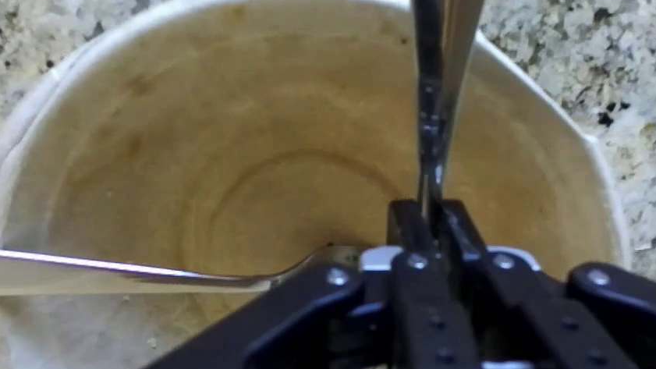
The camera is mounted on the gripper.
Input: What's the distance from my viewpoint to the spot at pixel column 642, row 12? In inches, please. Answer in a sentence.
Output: From the viewpoint of this photo, the spot at pixel column 642, row 12 is 10.0in away.
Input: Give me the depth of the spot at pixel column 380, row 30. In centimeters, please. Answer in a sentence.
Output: The camera sees the spot at pixel column 380, row 30 at a depth of 16.3cm.
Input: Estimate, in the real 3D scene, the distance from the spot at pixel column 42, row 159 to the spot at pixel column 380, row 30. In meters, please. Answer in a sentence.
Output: The Euclidean distance from the spot at pixel column 42, row 159 to the spot at pixel column 380, row 30 measures 0.107m.
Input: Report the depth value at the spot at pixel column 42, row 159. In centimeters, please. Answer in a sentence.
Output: From where the picture was taken, the spot at pixel column 42, row 159 is about 17.2cm away.
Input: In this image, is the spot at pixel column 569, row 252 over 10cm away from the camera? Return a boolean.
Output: true
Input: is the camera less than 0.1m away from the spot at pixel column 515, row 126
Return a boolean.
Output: false
